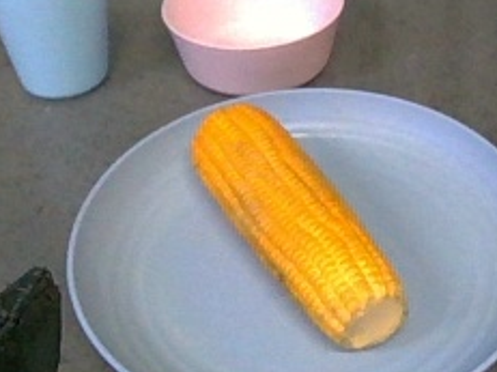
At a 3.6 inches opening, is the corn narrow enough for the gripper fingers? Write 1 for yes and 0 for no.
1
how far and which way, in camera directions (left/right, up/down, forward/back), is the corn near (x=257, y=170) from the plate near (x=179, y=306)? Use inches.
1.4 inches right, 2.4 inches up, 0.6 inches forward
